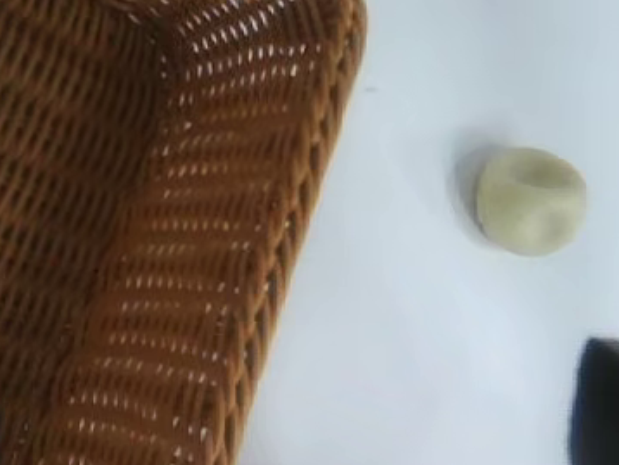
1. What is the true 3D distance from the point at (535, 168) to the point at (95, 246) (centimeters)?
About 26.2 cm.
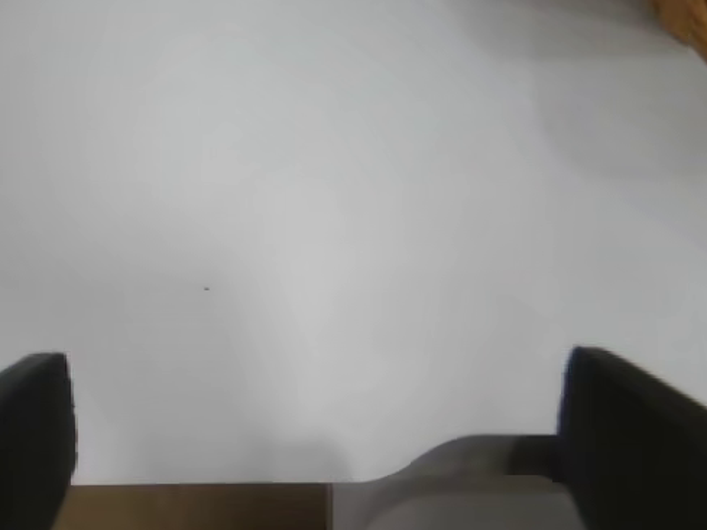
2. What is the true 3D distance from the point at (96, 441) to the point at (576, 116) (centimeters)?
About 27.6 cm.
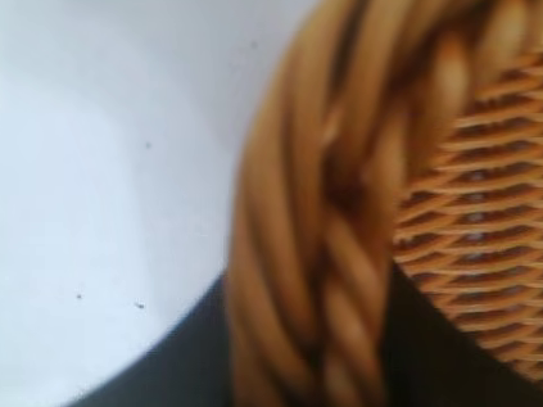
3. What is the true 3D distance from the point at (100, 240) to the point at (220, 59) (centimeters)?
About 5.2 cm.
